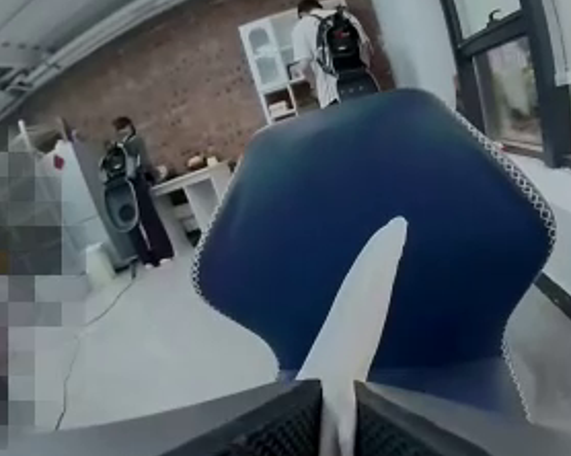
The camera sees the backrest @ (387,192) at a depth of 36 cm.
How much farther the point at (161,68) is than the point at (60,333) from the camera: 96 cm.
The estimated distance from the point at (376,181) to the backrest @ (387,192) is 2 cm.
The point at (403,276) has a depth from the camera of 37 cm.
